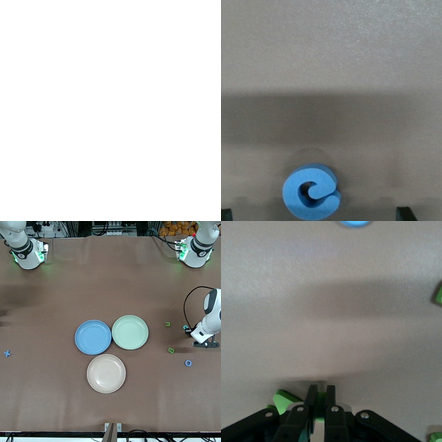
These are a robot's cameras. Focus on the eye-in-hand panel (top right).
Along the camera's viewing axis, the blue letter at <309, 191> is 6.1 in out.
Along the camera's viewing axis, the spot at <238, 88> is 6.2 in out.
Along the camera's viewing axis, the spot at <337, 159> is 6.4 in out.
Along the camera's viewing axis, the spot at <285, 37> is 6.0 in out.
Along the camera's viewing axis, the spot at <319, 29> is 5.8 in out.
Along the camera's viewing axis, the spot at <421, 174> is 6.3 in out.
